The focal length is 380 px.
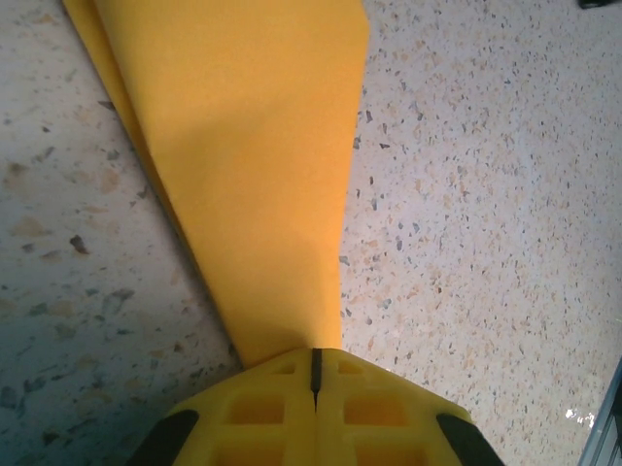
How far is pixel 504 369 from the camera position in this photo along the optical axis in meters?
0.16

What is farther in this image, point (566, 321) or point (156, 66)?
point (566, 321)

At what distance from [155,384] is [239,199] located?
40mm

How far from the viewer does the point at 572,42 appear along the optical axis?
0.20 metres

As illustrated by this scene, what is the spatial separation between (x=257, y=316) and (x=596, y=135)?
252mm

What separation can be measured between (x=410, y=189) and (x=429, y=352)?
56 mm

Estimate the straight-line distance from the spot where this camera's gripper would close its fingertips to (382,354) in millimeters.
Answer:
30

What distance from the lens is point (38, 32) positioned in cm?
6.2

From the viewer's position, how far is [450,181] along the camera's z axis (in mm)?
135

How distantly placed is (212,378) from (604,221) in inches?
10.73

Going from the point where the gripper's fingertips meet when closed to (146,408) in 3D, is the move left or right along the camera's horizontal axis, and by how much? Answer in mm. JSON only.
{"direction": "left", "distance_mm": 33}

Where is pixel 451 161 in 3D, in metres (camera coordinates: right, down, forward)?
(0.050, -0.025, 0.135)

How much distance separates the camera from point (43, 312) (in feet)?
0.21

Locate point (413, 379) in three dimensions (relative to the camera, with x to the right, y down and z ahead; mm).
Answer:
(34, 48, 124)

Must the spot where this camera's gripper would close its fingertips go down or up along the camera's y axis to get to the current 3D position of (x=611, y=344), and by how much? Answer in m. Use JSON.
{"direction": "down", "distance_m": 0.043}

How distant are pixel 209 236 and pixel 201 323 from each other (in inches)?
0.74

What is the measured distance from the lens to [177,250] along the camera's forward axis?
0.08 m

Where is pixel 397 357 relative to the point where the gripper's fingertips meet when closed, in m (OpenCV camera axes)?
(0.026, 0.005, 0.026)

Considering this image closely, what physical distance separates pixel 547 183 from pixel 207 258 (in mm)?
180

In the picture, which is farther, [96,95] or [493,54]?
[493,54]

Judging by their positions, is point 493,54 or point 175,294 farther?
point 493,54

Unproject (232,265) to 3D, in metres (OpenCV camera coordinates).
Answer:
(-0.016, 0.007, 0.080)

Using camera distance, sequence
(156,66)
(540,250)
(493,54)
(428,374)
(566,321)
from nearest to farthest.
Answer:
(156,66)
(428,374)
(493,54)
(540,250)
(566,321)

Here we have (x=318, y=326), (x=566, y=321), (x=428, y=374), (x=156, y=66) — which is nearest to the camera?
(x=156, y=66)

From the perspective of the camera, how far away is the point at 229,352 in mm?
84

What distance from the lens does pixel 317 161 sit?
90 mm

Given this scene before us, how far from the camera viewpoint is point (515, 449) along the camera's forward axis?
0.17 meters
